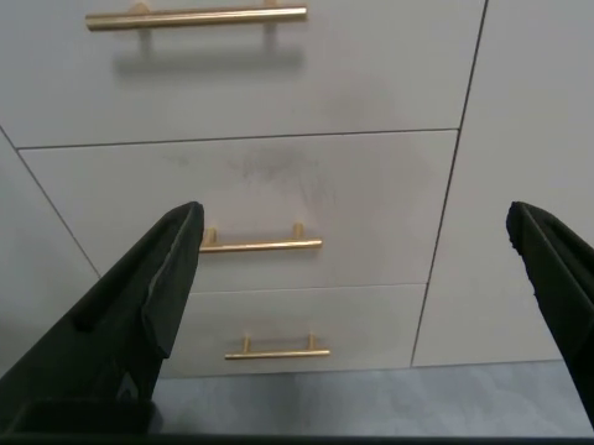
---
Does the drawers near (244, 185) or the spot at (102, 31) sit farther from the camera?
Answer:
The more distant is the drawers near (244, 185).
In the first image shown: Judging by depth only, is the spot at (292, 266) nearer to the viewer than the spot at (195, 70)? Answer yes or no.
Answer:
no
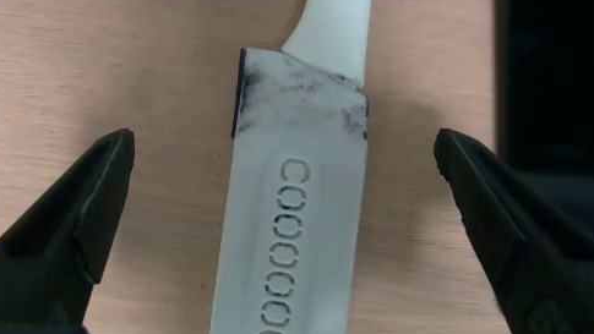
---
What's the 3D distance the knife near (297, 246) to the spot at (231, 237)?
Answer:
20 millimetres
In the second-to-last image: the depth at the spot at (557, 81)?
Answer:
About 292 millimetres from the camera.
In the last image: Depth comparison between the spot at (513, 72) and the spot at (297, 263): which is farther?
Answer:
The farther one is the spot at (513, 72).
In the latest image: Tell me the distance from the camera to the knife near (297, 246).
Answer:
Roughly 124 millimetres from the viewpoint.
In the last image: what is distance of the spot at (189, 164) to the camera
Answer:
137 millimetres from the camera.
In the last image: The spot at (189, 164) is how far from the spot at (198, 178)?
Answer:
That's roughly 6 millimetres.
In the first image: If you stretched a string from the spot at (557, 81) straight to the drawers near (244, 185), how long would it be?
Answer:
I get 273 millimetres.
